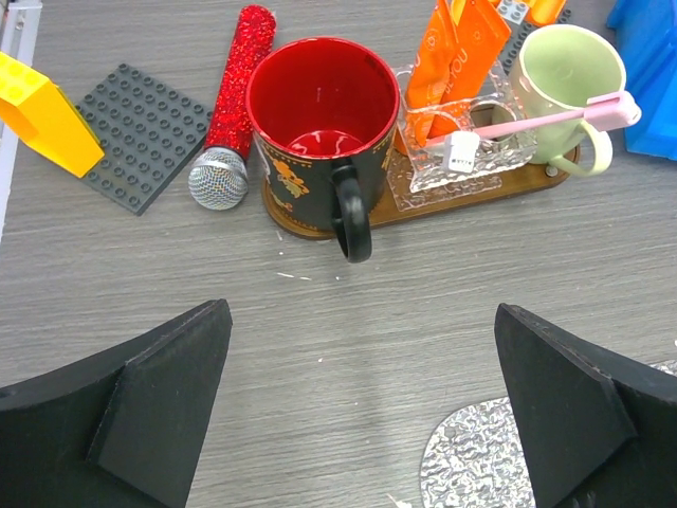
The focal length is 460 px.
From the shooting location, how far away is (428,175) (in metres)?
0.333

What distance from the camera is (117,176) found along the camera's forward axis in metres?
0.431

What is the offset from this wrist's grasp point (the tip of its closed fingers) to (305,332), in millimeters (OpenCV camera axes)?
(-34, 47, 238)

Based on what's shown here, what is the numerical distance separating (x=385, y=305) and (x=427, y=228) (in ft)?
0.280

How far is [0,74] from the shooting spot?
35.4 centimetres

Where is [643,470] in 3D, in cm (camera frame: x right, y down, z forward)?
(4.7, 3.3, 6.6)

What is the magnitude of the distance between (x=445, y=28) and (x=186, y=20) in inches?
13.69

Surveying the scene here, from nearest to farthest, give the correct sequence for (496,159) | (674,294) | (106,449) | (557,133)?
(106,449), (496,159), (557,133), (674,294)

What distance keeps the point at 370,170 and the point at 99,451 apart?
0.263 metres

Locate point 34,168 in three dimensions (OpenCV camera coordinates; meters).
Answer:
(-0.285, -0.080, 0.448)

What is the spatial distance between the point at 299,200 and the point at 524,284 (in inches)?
8.48

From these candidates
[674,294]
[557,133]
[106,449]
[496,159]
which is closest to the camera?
[106,449]

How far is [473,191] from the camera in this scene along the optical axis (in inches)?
15.93

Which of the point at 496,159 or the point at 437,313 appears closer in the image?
the point at 496,159

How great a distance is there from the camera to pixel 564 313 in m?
0.392

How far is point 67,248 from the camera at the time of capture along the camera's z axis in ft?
1.369

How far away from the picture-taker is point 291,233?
39.8 centimetres

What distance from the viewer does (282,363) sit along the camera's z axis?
0.377 meters

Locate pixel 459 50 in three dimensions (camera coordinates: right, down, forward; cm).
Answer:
(8.7, -14.6, 32.2)

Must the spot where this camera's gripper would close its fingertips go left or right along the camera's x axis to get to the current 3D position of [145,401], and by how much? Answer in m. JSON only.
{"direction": "left", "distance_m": 0.046}

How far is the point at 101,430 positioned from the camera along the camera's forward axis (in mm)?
81

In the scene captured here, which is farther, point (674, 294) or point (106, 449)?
point (674, 294)

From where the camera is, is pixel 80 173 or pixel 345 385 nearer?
pixel 345 385

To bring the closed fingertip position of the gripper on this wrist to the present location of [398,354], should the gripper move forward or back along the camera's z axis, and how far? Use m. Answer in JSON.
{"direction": "forward", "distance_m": 0.231}

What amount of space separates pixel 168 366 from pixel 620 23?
2.042ft

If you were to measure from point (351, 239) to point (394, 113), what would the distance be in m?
0.088

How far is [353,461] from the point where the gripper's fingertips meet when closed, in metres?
0.245
